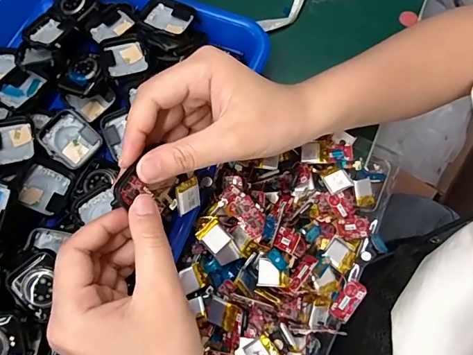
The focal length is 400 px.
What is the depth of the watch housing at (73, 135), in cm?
31.9
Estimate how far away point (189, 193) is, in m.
0.246
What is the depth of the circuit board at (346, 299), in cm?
28.5
